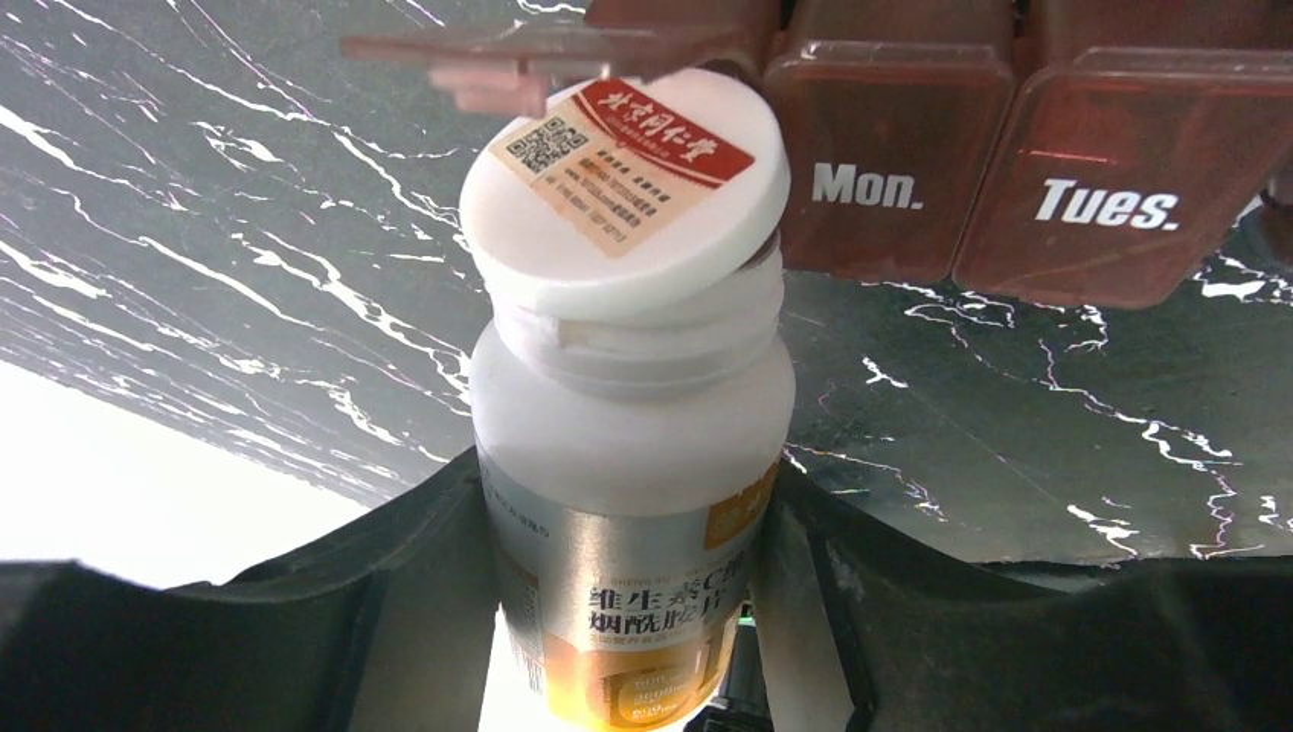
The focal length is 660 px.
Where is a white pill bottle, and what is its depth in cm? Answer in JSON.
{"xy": [625, 191], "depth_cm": 7.5}
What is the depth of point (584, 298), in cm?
7.1
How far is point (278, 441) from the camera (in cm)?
43.4
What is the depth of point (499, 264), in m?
0.073
